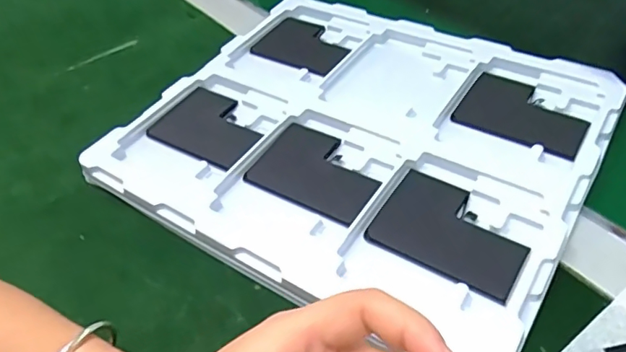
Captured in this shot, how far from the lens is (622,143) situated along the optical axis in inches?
14.81

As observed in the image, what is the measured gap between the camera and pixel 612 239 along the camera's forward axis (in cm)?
31.5

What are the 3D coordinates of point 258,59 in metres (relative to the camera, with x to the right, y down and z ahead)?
(-0.051, -0.110, 0.476)

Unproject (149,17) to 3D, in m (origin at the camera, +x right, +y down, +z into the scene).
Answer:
(-0.184, -0.178, 0.569)

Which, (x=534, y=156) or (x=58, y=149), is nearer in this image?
(x=534, y=156)

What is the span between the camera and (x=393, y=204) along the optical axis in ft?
1.09

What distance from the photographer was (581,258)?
305 millimetres

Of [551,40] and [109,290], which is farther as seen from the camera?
[551,40]

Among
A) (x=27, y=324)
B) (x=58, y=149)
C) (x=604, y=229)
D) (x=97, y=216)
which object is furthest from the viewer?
(x=58, y=149)

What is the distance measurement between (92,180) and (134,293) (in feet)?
0.35

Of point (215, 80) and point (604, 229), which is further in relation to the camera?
point (215, 80)

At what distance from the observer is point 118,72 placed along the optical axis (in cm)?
49.9

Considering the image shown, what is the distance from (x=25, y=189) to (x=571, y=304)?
1.261ft

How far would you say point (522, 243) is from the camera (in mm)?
305

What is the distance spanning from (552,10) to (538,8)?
0.01 metres

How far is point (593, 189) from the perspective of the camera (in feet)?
1.12

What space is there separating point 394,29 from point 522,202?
219mm

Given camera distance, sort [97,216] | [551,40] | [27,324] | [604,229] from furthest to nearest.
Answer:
[551,40] > [97,216] > [604,229] > [27,324]

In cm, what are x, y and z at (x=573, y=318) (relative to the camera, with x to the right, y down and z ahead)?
(14.5, 7.9, 28.2)

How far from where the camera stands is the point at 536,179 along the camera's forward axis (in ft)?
1.09

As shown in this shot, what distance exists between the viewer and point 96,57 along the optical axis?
1.706 ft

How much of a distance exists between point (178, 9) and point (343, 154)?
0.32m

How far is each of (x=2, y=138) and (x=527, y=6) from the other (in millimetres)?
516
